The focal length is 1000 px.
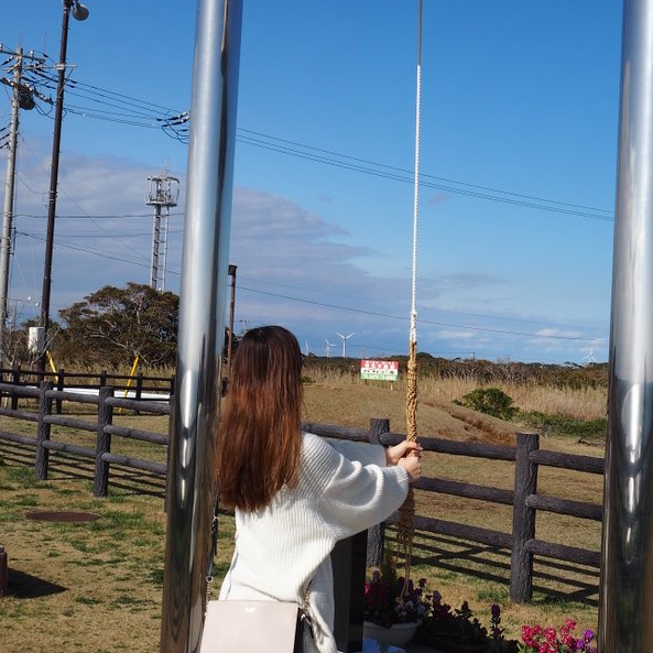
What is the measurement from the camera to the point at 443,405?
25.2m

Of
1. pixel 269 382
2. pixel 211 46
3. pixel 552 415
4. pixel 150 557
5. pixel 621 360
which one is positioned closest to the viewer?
pixel 621 360

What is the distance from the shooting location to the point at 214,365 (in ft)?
10.5

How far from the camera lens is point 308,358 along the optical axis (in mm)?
46993

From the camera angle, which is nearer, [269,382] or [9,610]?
[269,382]

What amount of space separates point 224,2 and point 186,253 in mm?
839

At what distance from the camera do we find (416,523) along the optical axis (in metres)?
7.84

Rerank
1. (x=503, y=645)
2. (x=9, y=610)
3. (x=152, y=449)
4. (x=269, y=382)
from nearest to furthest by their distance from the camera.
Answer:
(x=269, y=382)
(x=503, y=645)
(x=9, y=610)
(x=152, y=449)

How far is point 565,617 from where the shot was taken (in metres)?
6.90

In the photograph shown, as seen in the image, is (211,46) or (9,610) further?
(9,610)

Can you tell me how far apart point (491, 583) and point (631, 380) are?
6669 mm

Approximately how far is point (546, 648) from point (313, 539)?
8.50 feet

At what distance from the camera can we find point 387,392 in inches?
1028

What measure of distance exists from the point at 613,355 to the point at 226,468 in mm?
1272

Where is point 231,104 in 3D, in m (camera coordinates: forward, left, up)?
(3.28, 0.31, 0.73)

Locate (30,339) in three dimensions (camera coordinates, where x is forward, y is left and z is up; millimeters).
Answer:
(28174, 8222, -367)

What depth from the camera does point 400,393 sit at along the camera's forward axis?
87.8ft

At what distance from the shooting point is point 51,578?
24.6 ft

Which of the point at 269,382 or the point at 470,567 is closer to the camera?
the point at 269,382

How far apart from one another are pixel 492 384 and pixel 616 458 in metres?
30.2

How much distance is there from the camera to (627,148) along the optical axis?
6.11ft

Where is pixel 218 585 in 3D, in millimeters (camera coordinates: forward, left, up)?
(7561, 808, -1943)

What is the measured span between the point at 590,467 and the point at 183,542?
4242 millimetres
